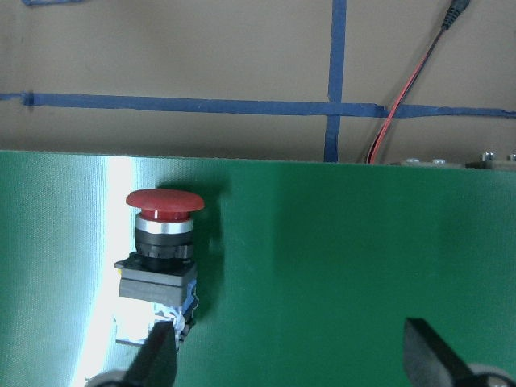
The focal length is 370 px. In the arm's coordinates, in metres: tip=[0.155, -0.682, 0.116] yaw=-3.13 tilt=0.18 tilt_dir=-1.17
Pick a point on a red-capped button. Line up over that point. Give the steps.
Red-capped button: pixel (162, 205)
Where the gripper would land: (287, 300)
Error right in the picture ~ -0.062 m
Error up in the picture ~ 0.055 m
Picture right, in the arm's axes = (cos(yaw), sin(yaw)) = (cos(-3.13), sin(-3.13)) = (-1.000, -0.012)
Picture up, in the arm's axes = (-sin(yaw), cos(yaw)) = (0.012, -1.000)
Move = error right * picture right + error up * picture up = -0.062 * (-1.000, -0.012) + 0.055 * (0.012, -1.000) = (0.063, -0.054) m
Target = tip + move = (0.155, -0.682) + (0.063, -0.054) = (0.218, -0.736) m
Length of the move = sqrt(0.063**2 + (-0.054)**2) = 0.083 m
Lined up to begin with (within 0.02 m)? 0.083 >= 0.02, so no
